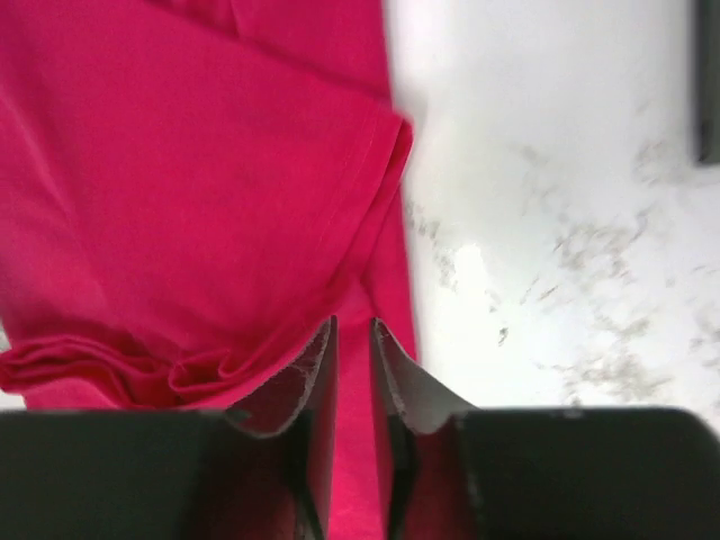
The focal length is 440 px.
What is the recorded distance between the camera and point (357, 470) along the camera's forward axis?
0.231m

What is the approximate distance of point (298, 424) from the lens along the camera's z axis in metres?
0.067

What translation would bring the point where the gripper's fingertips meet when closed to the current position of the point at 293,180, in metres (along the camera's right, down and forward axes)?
(-0.028, -0.062, 0.052)

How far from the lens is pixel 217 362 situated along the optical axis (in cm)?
21.5

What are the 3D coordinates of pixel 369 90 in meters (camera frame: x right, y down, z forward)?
(0.005, -0.079, 0.193)

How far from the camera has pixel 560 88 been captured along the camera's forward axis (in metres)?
0.190

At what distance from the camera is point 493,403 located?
22.6 centimetres

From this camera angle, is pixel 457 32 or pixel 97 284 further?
pixel 97 284

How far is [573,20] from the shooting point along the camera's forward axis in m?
0.184

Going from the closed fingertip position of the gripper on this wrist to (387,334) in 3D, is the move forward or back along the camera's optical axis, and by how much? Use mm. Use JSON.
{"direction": "back", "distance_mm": 20}

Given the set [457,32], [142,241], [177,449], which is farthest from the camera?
[142,241]

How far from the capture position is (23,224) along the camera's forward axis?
0.215 m

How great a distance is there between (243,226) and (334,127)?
6.3 centimetres

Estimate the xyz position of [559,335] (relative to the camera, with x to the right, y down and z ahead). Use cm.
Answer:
(9.9, 3.2, 21.5)

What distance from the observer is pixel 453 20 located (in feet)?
0.618

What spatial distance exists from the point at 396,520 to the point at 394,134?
158 millimetres

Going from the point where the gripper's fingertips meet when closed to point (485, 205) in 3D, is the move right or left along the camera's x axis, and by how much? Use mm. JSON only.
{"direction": "right", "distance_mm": 61}

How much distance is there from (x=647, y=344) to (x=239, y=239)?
8.02 inches

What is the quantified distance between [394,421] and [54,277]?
22.1 centimetres

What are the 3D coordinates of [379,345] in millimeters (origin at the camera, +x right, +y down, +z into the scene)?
(6, 20, 117)

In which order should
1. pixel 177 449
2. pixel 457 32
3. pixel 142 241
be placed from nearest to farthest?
pixel 177 449, pixel 457 32, pixel 142 241

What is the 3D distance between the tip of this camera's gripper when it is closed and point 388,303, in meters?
0.067

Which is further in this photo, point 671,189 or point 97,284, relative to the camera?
point 97,284

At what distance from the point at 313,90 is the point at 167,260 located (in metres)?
0.107

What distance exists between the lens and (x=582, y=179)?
19.7cm

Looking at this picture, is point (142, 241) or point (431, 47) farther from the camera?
point (142, 241)

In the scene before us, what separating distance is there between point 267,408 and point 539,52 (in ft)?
0.614
